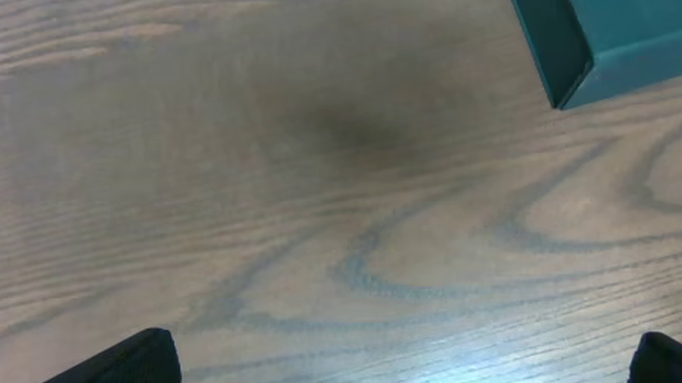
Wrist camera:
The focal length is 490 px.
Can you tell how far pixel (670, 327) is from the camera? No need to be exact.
30 cm.
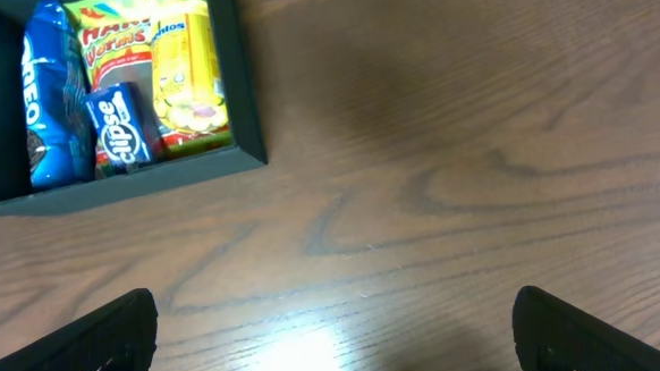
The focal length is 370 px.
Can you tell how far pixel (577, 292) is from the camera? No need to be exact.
29 cm.
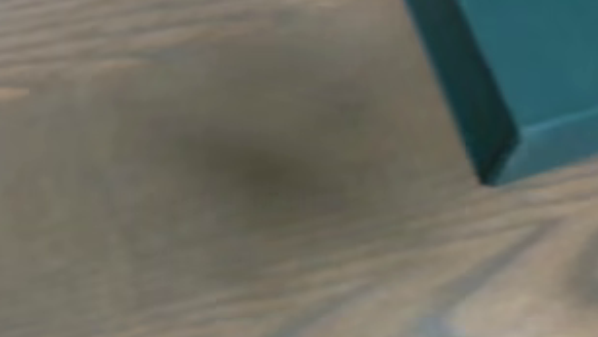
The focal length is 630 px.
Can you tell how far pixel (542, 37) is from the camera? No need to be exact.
31 cm.
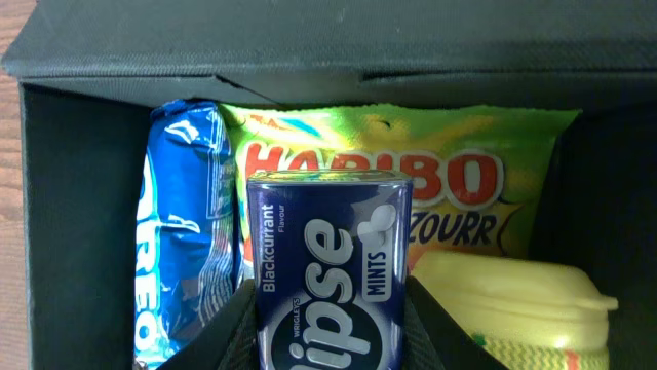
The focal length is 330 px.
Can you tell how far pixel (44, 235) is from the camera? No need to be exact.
12 cm.
